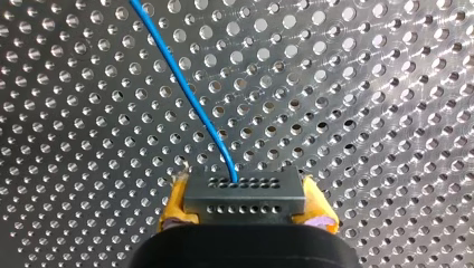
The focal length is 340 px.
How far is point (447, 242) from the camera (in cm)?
29.0
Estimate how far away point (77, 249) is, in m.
0.341
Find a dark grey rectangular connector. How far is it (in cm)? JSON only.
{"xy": [261, 200], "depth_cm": 12.2}
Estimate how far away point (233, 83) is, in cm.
25.7
